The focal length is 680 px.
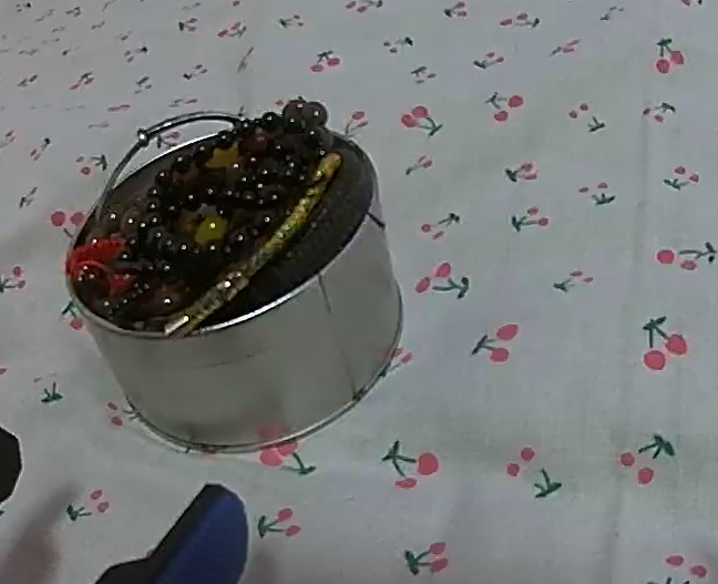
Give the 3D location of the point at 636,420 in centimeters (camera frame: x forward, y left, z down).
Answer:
(15.9, -6.9, 3.3)

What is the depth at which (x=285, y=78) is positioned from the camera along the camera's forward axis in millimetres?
300

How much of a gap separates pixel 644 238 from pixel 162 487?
163 mm

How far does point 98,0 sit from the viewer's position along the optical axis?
0.450m

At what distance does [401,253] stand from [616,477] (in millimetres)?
105

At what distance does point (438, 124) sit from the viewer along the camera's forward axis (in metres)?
0.261

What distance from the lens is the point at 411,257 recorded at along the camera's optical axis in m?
0.223

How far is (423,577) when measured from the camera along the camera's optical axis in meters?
0.148

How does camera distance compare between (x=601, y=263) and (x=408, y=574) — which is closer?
(x=408, y=574)

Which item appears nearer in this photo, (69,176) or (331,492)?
(331,492)

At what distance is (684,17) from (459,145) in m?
0.124

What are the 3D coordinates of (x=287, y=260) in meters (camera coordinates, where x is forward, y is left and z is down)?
(0.163, 0.017, -0.007)

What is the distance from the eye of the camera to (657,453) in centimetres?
15.2

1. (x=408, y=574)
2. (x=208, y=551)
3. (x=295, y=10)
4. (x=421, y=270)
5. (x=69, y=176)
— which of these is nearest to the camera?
(x=208, y=551)

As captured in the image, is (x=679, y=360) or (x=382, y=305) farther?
(x=382, y=305)

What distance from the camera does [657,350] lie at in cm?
17.0

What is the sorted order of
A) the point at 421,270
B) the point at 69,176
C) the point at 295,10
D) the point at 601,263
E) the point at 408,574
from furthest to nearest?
the point at 295,10 → the point at 69,176 → the point at 421,270 → the point at 601,263 → the point at 408,574

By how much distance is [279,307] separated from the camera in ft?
0.535

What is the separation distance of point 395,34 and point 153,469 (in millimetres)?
220

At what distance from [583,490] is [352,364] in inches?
2.77

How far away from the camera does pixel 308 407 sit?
186mm

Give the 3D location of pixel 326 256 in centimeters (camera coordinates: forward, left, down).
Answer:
(16.7, 0.8, -0.9)

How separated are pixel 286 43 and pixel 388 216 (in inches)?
5.20
